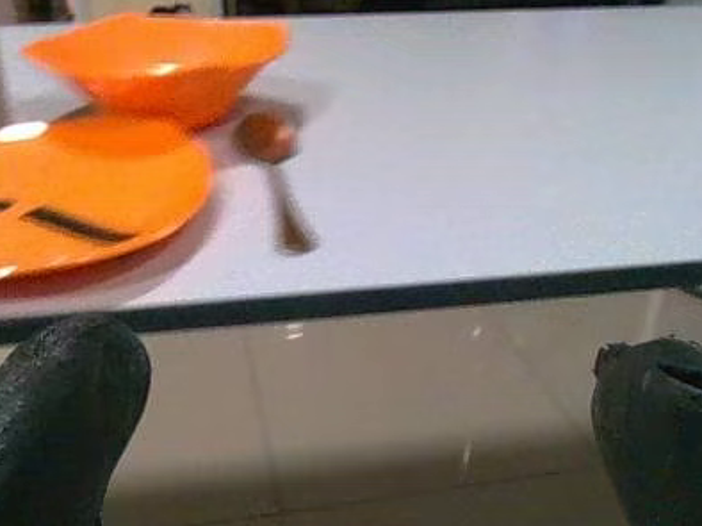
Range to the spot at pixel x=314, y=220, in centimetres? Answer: About 38.6 centimetres
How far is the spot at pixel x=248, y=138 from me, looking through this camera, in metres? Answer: About 0.473 metres
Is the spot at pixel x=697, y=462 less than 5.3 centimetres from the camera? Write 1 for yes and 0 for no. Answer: 0
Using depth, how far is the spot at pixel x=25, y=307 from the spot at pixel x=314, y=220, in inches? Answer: About 5.9 inches
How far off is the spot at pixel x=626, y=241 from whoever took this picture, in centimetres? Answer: About 37.1 centimetres
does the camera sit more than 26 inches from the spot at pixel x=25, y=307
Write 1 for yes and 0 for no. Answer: 0
